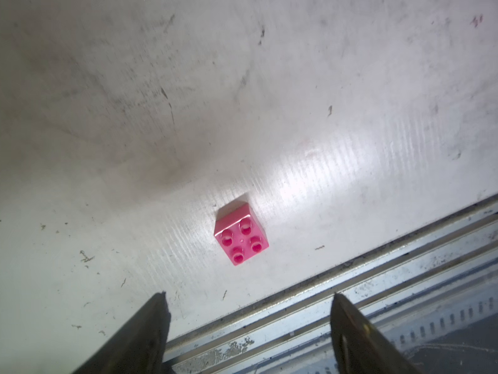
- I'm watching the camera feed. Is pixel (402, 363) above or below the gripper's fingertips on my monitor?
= below
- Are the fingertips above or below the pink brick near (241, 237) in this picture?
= below
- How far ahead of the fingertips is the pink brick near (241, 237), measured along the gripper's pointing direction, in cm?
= 6.1
